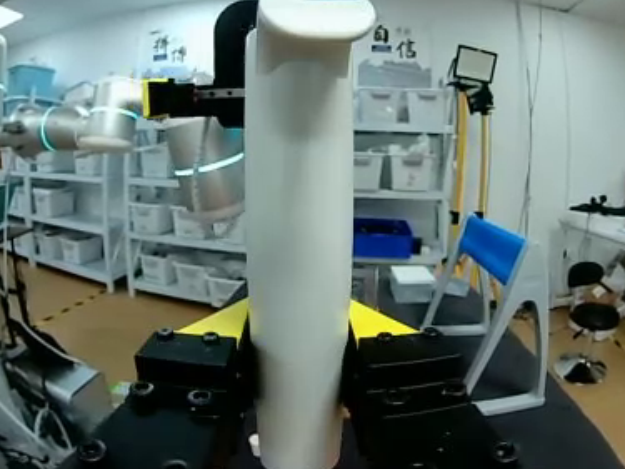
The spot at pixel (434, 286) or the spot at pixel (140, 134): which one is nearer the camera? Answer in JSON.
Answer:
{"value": "spot at pixel (434, 286)"}
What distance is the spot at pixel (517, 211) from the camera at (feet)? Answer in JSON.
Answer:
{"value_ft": 8.4}
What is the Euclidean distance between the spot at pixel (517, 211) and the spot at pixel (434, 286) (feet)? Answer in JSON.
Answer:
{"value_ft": 7.1}
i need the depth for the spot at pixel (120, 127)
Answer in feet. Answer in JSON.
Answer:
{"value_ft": 2.3}
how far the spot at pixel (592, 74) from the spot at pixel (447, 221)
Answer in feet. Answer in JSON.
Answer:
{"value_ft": 6.8}
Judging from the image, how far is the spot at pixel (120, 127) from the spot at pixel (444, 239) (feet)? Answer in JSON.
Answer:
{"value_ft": 7.7}
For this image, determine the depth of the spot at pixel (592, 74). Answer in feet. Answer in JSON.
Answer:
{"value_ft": 7.3}
